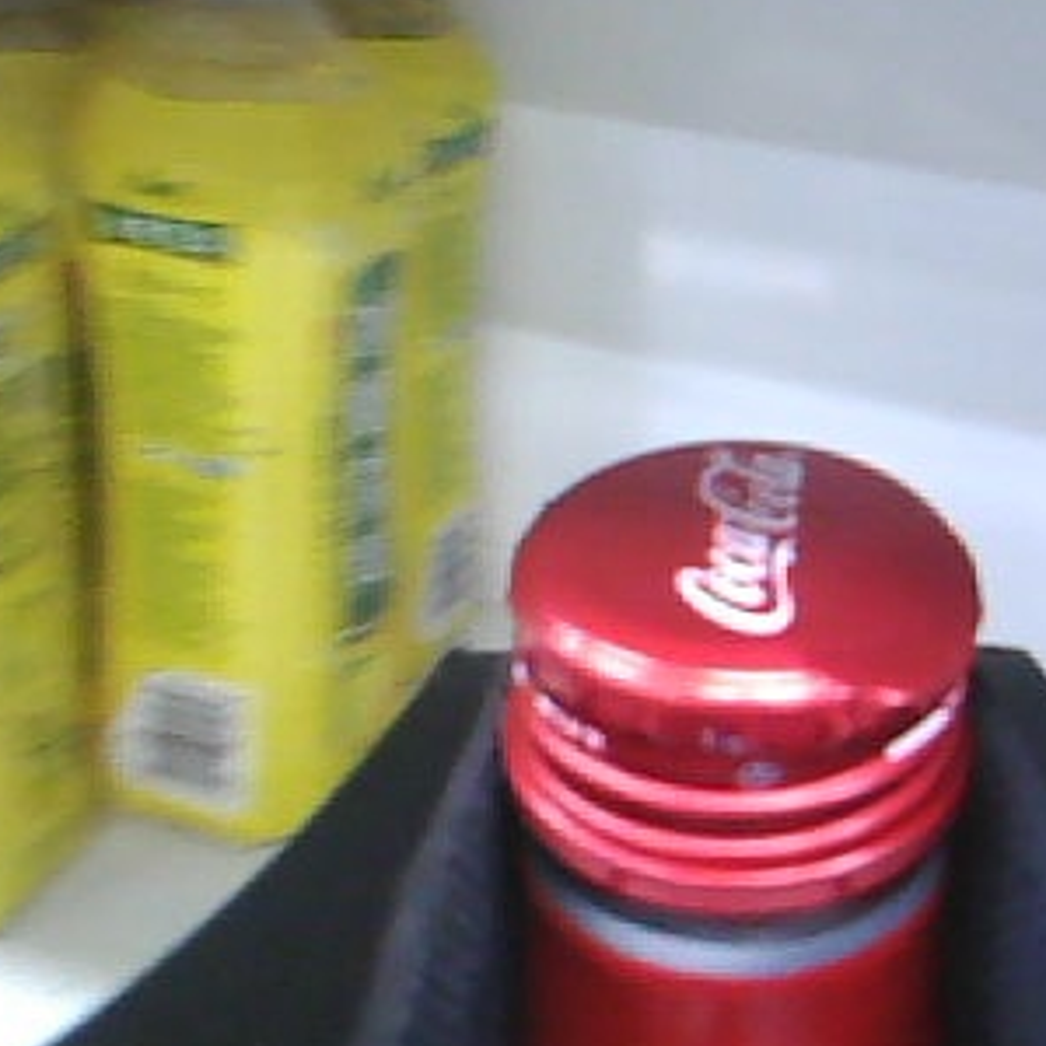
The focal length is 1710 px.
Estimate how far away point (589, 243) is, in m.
0.456
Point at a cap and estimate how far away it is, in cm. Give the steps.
Location: (743, 610)
Edge pixels: (515, 667), (962, 689)
Span in the image = √((962 - 515)² + (689 - 667)²) = 448 px
True span ≈ 2.4 cm
Depth = focal length × true span / span in the image = 1710 × 2.4 / 448 = 9.2 cm
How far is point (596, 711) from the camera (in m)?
0.087
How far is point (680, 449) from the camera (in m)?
0.106
